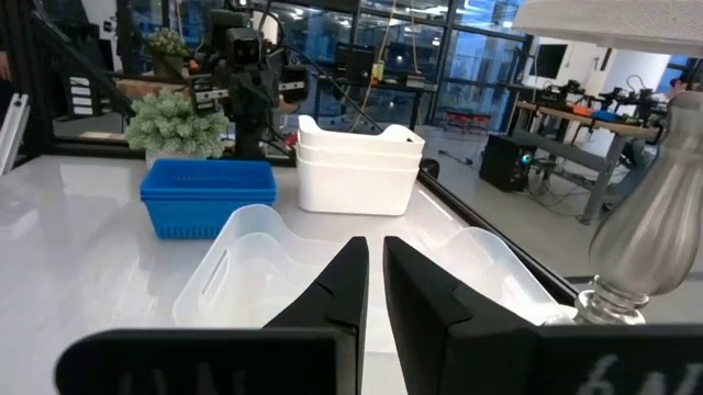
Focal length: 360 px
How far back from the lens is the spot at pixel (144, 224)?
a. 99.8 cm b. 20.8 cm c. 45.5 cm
c
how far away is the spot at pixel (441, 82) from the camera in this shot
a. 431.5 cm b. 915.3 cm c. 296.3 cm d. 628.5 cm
a
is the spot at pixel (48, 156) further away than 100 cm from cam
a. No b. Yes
a
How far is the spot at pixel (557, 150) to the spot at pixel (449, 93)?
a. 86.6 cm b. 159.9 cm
b
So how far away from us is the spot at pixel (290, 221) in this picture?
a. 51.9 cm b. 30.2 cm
a
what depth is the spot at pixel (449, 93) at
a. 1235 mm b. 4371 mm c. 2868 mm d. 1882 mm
b
